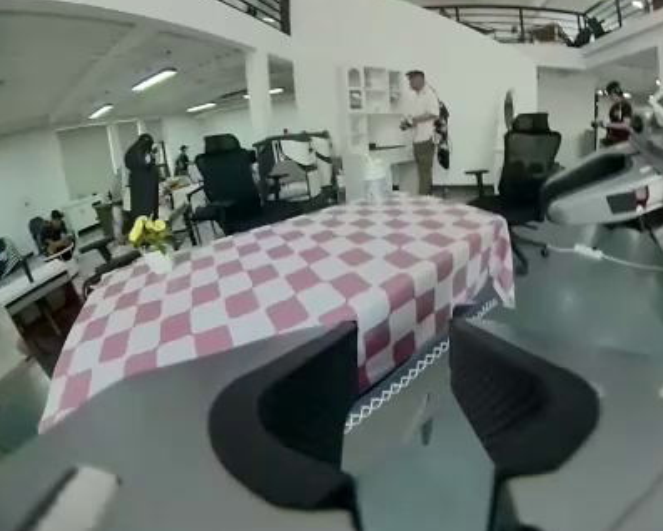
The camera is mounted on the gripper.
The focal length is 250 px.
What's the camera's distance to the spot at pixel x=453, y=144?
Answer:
111.9 in.
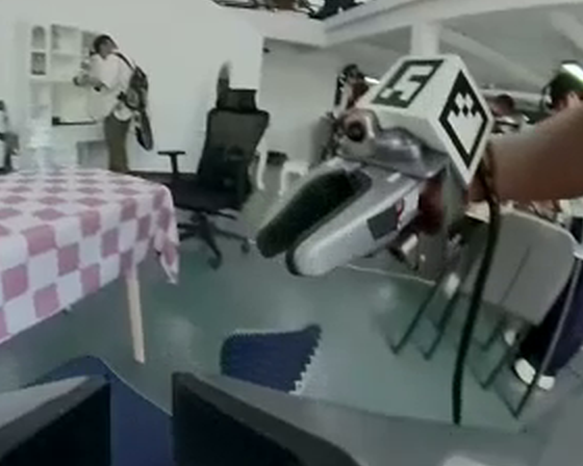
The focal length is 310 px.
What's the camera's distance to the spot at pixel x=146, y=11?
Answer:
114.8 in.
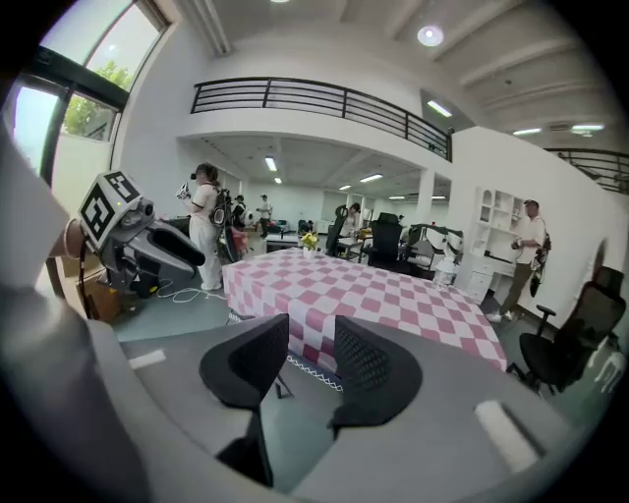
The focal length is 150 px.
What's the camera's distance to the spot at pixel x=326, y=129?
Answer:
87.6 in.
